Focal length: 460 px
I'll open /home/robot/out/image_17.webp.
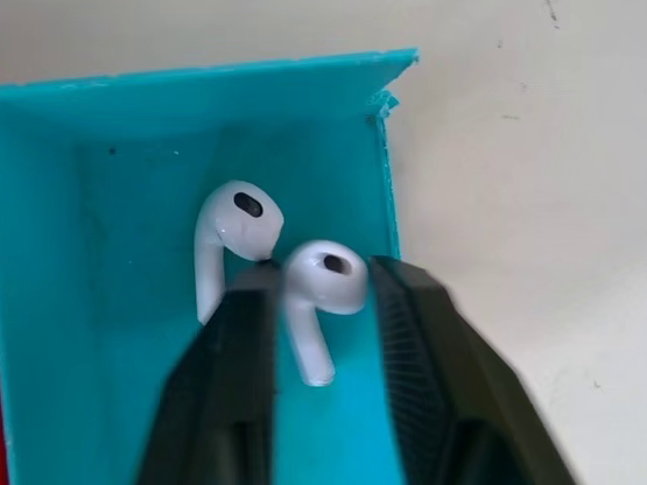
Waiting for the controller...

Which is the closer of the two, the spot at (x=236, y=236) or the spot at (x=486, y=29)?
The spot at (x=236, y=236).
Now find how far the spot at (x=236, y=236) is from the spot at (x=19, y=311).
Close to 4.4cm.
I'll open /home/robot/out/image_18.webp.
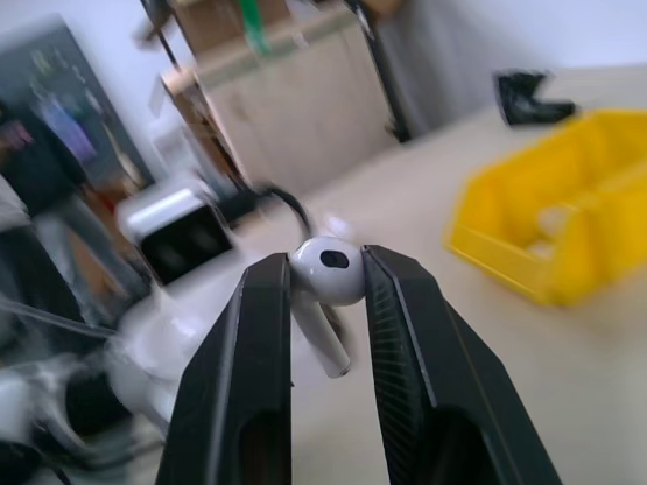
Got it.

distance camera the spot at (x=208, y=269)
The camera is 21.8cm from the spot at (x=208, y=269).
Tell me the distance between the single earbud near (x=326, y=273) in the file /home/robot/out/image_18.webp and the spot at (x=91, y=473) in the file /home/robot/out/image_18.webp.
It's about 33.6cm.
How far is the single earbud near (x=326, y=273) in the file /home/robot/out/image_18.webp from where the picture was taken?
Depth: 10.0cm.
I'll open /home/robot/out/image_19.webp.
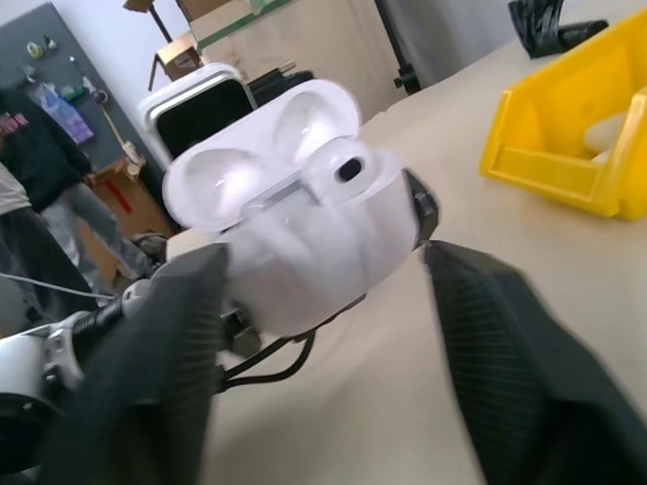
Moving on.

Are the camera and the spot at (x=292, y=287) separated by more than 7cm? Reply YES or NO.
YES
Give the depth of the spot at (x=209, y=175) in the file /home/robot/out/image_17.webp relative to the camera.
Close to 11.2cm.
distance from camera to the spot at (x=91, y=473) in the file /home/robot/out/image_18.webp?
Maybe 33.4cm.
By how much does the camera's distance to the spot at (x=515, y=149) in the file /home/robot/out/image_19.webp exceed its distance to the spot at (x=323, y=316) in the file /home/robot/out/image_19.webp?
22.2cm more distance.
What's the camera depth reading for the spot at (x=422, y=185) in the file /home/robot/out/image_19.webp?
The camera is 11.9cm from the spot at (x=422, y=185) in the file /home/robot/out/image_19.webp.
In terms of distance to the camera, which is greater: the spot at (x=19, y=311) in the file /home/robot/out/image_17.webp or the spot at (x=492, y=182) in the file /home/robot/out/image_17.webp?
The farther one is the spot at (x=492, y=182) in the file /home/robot/out/image_17.webp.
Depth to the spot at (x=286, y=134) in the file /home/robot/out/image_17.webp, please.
11.2cm.
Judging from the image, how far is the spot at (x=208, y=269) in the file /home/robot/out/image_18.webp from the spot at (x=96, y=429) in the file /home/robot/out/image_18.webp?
I'd say 18.8cm.
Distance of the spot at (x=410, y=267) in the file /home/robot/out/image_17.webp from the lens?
I'd say 8.8cm.
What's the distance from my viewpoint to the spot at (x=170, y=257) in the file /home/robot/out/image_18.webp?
The camera is 20.7cm from the spot at (x=170, y=257) in the file /home/robot/out/image_18.webp.
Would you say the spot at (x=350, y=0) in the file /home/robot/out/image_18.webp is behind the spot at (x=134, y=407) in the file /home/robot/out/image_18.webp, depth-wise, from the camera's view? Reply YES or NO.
YES
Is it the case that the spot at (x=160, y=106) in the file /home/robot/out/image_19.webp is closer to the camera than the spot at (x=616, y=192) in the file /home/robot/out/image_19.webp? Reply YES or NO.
YES
